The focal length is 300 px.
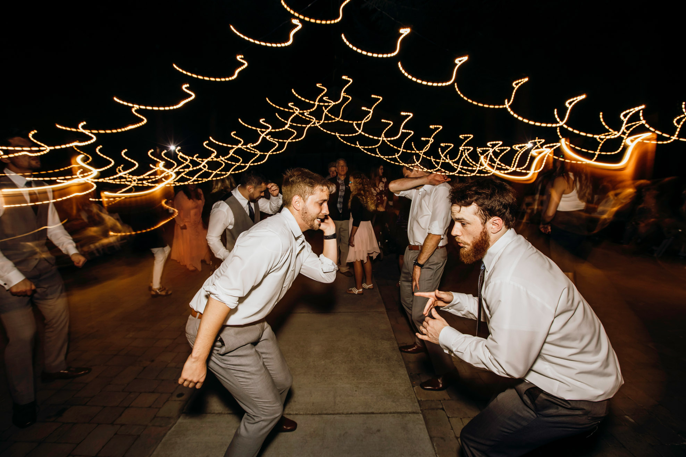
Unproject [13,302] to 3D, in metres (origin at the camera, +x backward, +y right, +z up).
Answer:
(-2.38, -2.62, -0.59)

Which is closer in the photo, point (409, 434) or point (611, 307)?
point (409, 434)

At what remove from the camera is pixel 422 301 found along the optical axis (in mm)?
3004

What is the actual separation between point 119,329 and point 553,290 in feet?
16.0

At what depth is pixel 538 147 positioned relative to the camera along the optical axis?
377 inches

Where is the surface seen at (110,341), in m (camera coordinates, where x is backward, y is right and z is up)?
(-3.76, -2.91, -1.41)

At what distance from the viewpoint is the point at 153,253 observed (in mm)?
5142

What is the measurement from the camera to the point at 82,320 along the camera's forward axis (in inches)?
169

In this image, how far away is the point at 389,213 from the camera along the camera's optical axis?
7.05 metres

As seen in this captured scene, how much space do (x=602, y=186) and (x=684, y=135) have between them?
206 centimetres

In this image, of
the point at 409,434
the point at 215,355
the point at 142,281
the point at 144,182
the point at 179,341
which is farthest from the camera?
the point at 144,182

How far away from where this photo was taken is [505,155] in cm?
1220

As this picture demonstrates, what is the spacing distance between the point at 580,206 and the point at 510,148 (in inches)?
314

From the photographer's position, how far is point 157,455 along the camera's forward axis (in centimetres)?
219

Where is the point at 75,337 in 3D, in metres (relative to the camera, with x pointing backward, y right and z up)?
(-3.82, -3.41, -1.39)

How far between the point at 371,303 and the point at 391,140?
14701 mm

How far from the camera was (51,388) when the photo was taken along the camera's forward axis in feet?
9.53

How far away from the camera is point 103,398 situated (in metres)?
2.78

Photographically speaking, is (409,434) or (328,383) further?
(328,383)

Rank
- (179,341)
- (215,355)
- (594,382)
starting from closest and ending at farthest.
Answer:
(594,382) → (215,355) → (179,341)

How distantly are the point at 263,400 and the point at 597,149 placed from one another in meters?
12.0

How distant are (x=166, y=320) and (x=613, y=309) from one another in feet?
21.4
